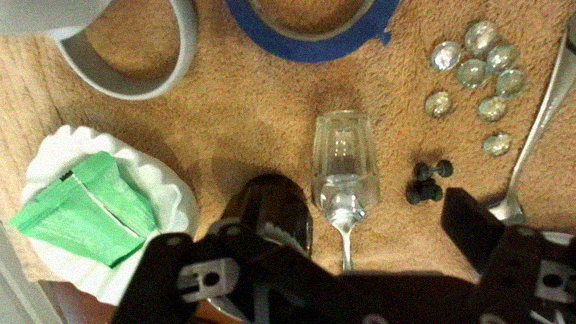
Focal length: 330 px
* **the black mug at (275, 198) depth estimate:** 9.2 inches
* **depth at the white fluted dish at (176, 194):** 8.7 inches
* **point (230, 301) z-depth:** 4.5 inches
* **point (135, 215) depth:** 10.5 inches
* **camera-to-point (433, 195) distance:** 10.1 inches
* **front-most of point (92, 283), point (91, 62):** point (91, 62)
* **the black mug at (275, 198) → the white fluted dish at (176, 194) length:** 2.6 inches
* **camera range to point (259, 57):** 9.1 inches
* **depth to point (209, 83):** 9.3 inches
